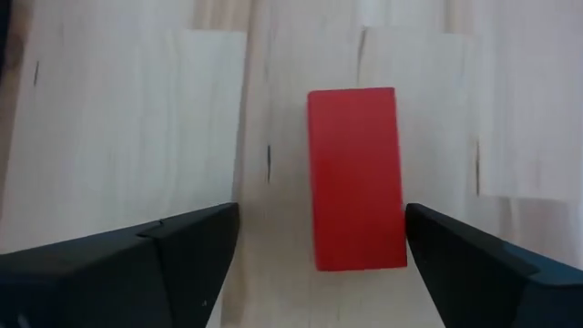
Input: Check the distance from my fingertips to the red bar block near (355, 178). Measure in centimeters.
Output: 2.5
